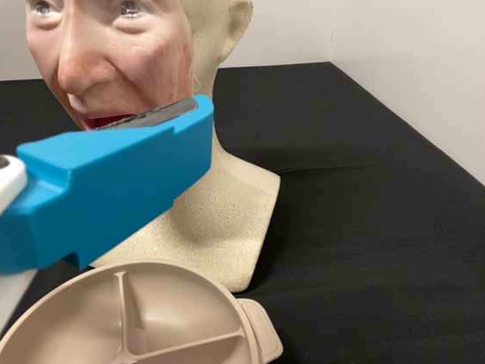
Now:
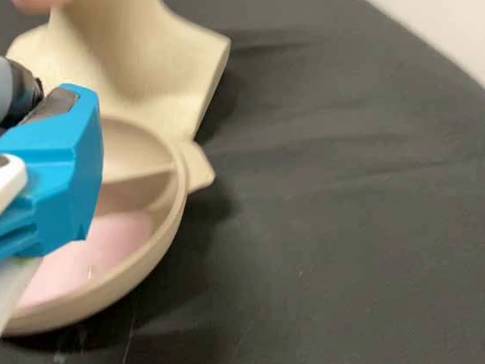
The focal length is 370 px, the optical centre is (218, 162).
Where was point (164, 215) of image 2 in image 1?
out of view
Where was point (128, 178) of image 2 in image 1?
[199, 345]
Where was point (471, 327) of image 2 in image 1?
out of view
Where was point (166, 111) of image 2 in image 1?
[226, 255]
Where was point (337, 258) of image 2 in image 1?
out of view
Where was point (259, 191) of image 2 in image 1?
[325, 351]
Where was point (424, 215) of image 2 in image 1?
out of view
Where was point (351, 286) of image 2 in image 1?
out of view
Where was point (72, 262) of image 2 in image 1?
out of view
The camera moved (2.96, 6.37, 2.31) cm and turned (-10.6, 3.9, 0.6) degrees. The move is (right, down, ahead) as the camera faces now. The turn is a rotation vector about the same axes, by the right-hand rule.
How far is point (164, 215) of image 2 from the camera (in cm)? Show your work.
Match in image 1: out of view, so can't triangulate
Depth by eye ≈ 25.0 cm
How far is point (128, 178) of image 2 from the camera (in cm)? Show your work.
Match in image 1: (199, 345)
Lens distortion: small
Without the rotation = (199, 345) rotated by (10.6, -3.9, -0.6) degrees = (177, 267)
Shift in y = 267 − 178 = 89 px
Pixels from centre = 267 − 162 = 105 px
Depth = (focal length × move down − pixels from centre × move ahead) ÷ shift = (370 × 6.37 − 105 × 2.31) ÷ 89 = (2356.9 − 242.55) ÷ 89 = 2114.35 ÷ 89 = 23.8 cm
